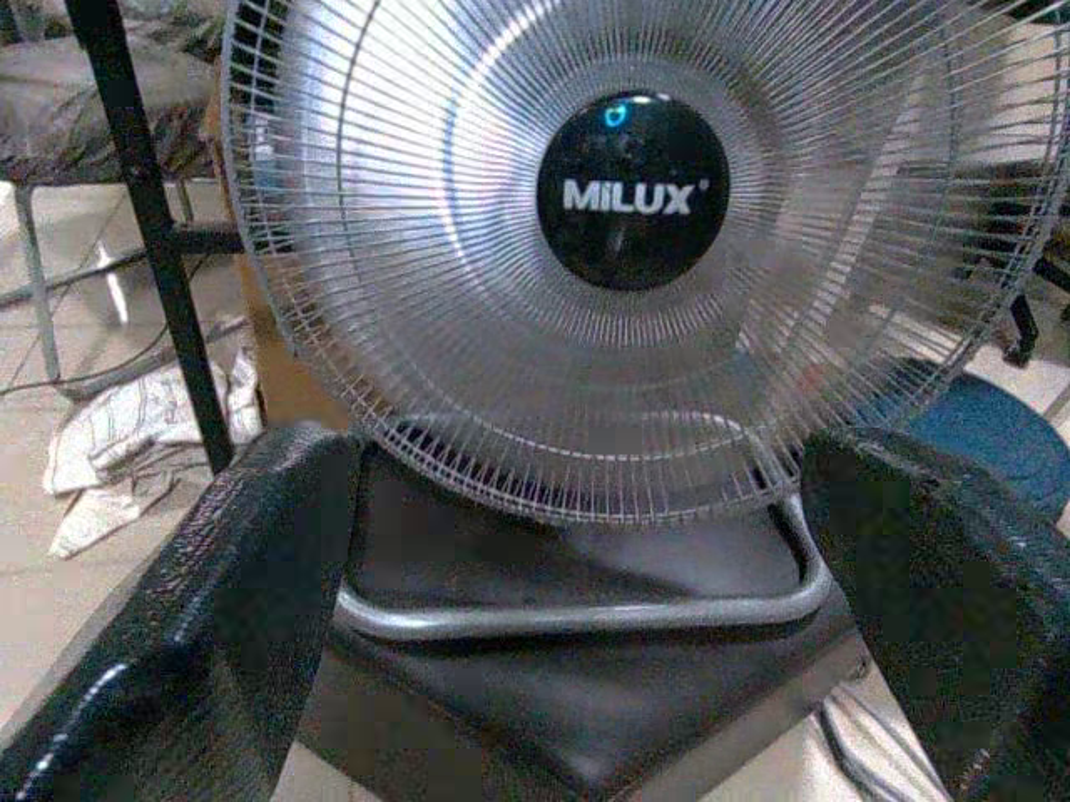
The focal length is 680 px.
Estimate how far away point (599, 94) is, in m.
0.320
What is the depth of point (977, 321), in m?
0.358
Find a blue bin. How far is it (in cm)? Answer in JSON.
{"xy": [987, 435], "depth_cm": 72.7}
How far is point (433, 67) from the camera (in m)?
0.343
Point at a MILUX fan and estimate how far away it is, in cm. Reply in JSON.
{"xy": [629, 249], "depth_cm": 33.4}
